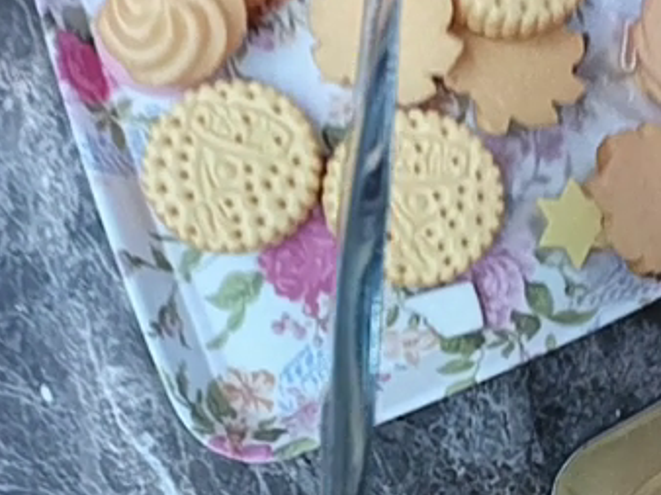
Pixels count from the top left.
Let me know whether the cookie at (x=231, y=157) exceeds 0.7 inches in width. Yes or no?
Yes.
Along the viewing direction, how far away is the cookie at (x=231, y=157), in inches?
6.8
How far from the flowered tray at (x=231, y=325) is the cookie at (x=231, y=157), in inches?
1.8
